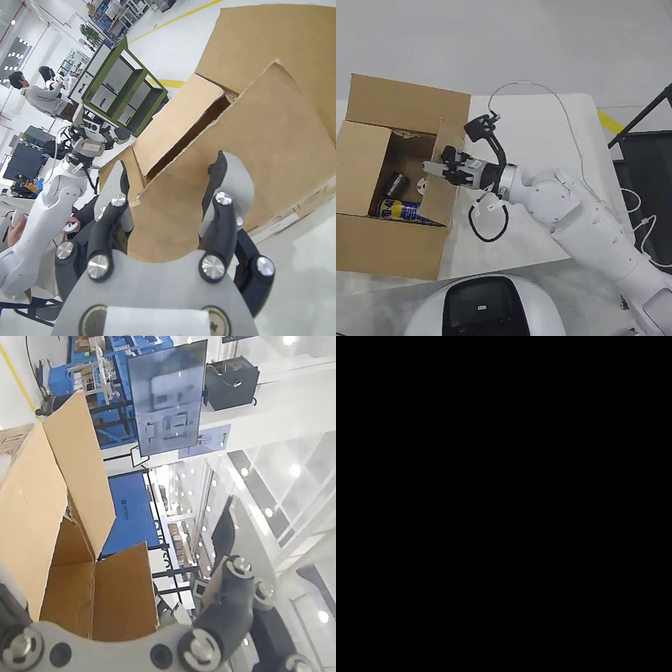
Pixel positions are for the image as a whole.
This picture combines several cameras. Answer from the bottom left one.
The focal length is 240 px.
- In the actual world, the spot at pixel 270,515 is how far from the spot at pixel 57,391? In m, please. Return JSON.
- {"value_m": 8.523}
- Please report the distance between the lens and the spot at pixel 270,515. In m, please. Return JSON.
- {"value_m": 9.439}
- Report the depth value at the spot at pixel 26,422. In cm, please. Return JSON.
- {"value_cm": 189.1}
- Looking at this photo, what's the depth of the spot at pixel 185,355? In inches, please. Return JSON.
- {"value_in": 93.5}
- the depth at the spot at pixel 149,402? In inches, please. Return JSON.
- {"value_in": 105.2}
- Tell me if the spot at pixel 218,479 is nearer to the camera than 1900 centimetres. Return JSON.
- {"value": true}
